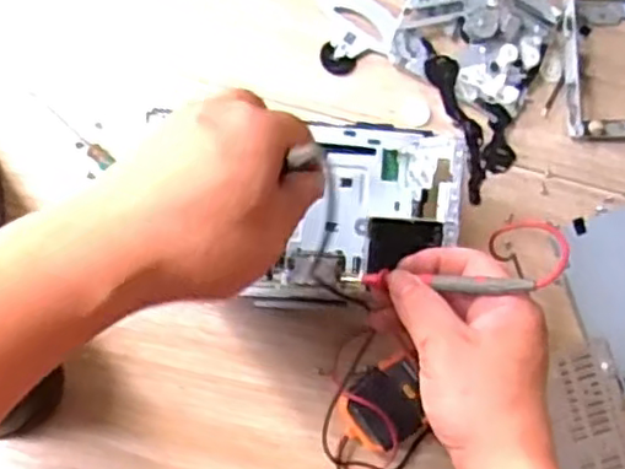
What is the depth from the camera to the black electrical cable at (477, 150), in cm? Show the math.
Edge pixels: (421, 37), (479, 203)
Physical size across the line of sight: about 14.7 cm
Apparent size = sqrt((479 - 421)^2 + (203 - 37)^2) = 176 px
Focal length: about 790 px
Distance = focal length * physical size / apparent size = 790 * 14.7 / 176 = 66.0 cm
